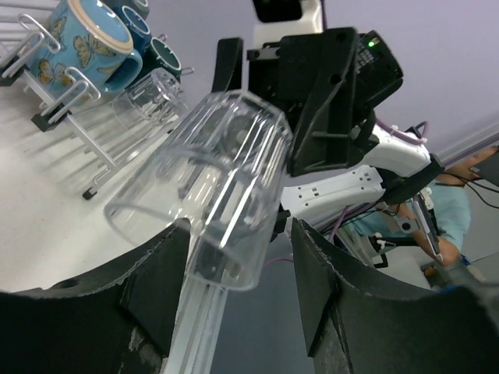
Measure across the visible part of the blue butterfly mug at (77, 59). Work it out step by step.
Physical size ≈ 12.6 cm
Opposite edges: (47, 90), (119, 18)
Size in pixels = √((119 − 47)² + (90 − 18)²) = 102 px
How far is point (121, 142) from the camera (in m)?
0.521
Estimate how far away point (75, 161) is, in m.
0.421
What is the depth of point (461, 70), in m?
0.690
